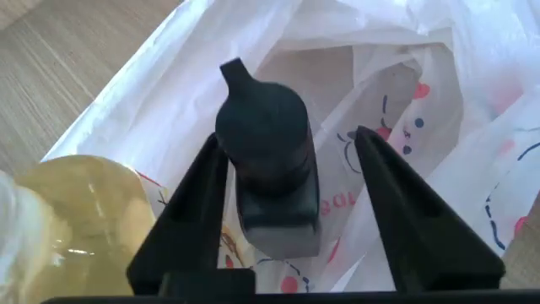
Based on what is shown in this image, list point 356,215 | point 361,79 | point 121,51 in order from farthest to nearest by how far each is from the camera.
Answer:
point 121,51, point 361,79, point 356,215

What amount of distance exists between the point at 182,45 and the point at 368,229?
0.151m

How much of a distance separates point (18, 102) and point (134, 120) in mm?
228

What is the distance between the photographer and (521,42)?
0.399ft

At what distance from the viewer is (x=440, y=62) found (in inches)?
7.43

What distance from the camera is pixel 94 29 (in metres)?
0.309

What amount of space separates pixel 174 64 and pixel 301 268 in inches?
5.49

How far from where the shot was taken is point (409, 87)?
0.215 metres

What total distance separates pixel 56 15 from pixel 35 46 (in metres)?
0.047

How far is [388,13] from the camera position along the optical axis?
0.191 meters

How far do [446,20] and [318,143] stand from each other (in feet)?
0.354

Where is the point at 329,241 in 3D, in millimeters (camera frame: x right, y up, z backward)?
(38, -57, -176)

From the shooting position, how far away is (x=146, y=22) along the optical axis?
0.305 m

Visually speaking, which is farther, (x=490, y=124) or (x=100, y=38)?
(x=100, y=38)

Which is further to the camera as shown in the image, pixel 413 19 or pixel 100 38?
pixel 100 38

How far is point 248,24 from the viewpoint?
16.0 cm

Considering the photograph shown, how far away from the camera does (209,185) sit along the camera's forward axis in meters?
0.093

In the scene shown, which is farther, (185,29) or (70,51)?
(70,51)

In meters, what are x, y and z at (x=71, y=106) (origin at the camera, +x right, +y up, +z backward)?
(-0.196, 0.044, -0.271)

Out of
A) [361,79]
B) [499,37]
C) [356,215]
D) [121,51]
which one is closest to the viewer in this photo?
[499,37]

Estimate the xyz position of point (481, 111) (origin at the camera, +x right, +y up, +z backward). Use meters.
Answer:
(0.110, 0.021, -0.143)

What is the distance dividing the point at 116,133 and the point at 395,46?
0.201 metres

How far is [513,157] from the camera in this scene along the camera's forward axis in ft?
0.358
